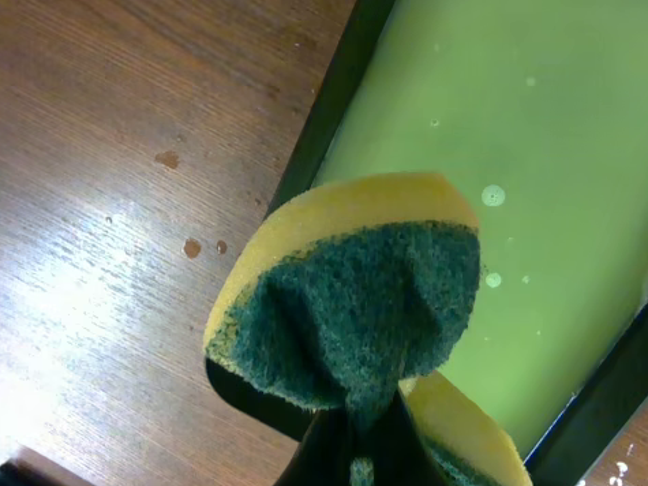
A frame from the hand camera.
Estimate, in the real 3D scene, the distance from the spot at (250,451) to the spot at (243,445). Use centimeters. Answer in JSON.
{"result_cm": 0.6}
Let me know the depth of the dark-rimmed green tray at (585,163). Use centimeters. Answer in JSON.
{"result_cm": 19.5}
Depth estimate for the spot at (478,63), please. Use centimeters. Answer in JSON.
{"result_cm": 20.0}
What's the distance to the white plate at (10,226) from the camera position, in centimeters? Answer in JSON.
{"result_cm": null}
Point to a yellow-green sponge, then give the depth in centimeters. Answer in JSON.
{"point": [354, 299], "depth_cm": 7.7}
